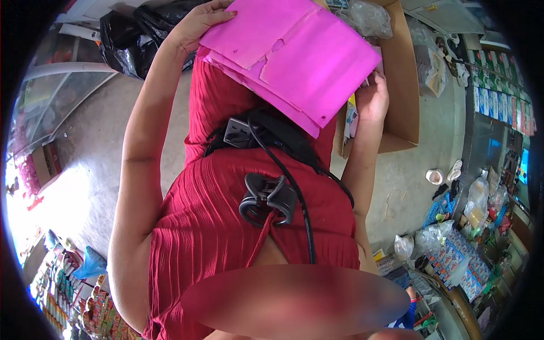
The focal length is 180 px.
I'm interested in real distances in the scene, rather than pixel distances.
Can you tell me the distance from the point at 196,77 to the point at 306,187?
29.5 centimetres

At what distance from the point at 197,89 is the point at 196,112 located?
0.161 feet

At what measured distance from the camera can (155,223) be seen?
0.169 metres

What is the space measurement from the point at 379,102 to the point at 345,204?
8.89 inches

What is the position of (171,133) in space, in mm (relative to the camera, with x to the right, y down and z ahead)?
(-474, -193, 689)

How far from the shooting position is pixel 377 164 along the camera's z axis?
0.882m

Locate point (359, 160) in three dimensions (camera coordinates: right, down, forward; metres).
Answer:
(0.183, -0.031, 0.341)

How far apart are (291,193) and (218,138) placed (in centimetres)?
19.8

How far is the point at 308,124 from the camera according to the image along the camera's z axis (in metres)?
0.319

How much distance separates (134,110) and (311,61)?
12.11 inches

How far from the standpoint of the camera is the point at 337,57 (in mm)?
248

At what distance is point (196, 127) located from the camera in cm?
32.2

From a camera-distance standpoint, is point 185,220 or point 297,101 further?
point 297,101

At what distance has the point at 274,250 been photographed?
0.506 feet

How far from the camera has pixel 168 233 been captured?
14.1 centimetres

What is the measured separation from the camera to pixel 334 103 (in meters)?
0.294

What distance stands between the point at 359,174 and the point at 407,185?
1025mm

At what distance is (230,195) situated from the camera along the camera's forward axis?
172 millimetres

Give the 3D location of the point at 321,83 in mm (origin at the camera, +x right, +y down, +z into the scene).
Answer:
(85, -164, 276)
